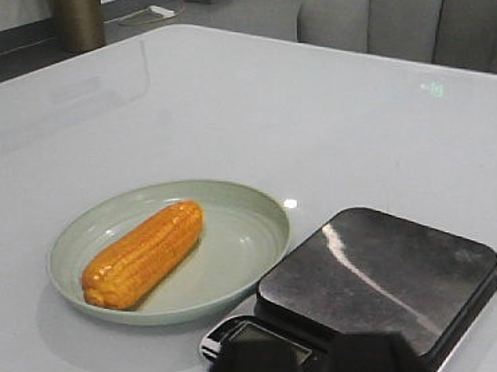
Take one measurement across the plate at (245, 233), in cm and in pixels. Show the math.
True size ≈ 19.2 cm
Opposite edges: (50, 276), (289, 229)
Size in the image = √((289 − 50)² + (276 − 229)²) = 244 px
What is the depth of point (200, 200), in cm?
62.4
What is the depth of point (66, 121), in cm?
84.6
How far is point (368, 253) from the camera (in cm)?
49.4
